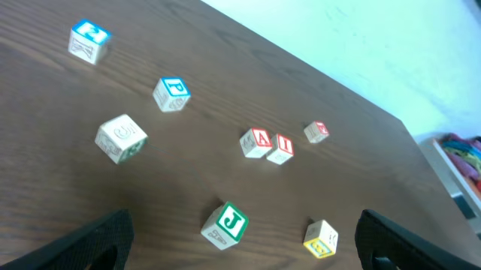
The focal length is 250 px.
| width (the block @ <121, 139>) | 3.7 cm |
